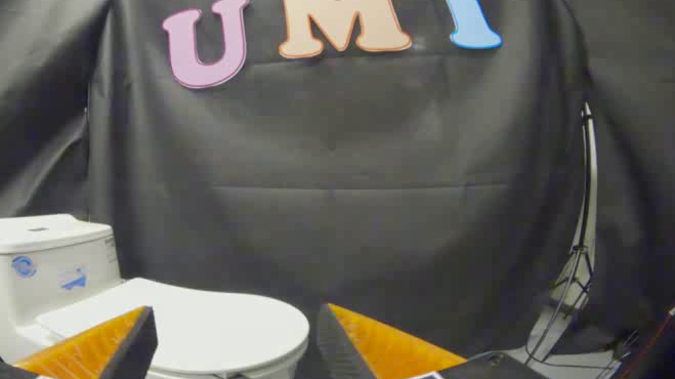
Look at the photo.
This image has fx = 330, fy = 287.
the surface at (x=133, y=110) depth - 73 cm
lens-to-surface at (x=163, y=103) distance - 74 cm
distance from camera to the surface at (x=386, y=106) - 73 cm
